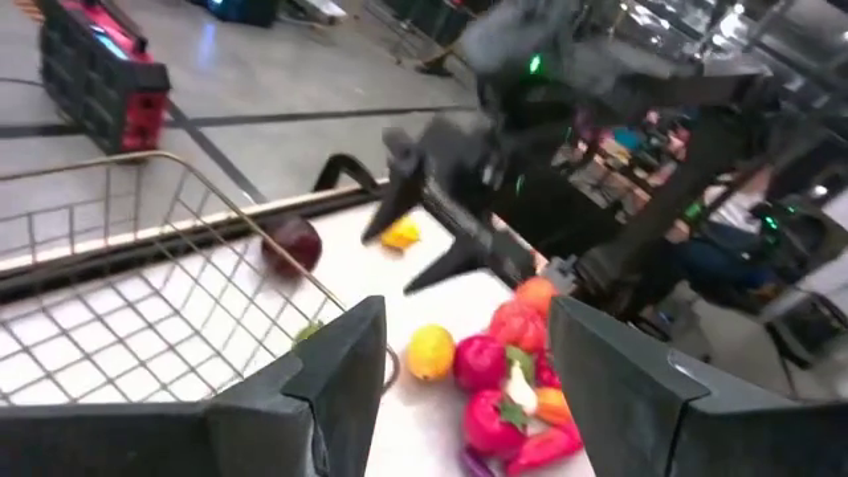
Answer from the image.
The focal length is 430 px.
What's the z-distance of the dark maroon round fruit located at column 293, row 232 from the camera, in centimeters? About 47.9 centimeters.
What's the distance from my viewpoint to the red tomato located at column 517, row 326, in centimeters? Roughly 58.4 centimeters from the viewpoint.
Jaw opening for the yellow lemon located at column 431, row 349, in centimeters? Somewhere near 5.3 centimeters.
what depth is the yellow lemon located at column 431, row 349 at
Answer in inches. About 19.0 inches.
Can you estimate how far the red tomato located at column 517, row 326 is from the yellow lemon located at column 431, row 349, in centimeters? I'd say 15.6 centimeters.
